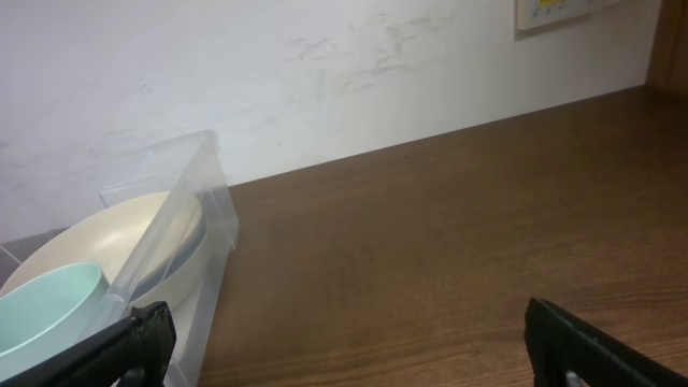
Measured against the claw, the teal cup lies left.
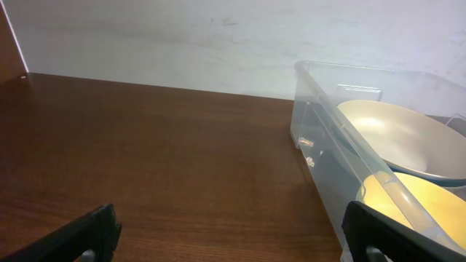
Measured against the claw, the yellow bowl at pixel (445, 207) lies right.
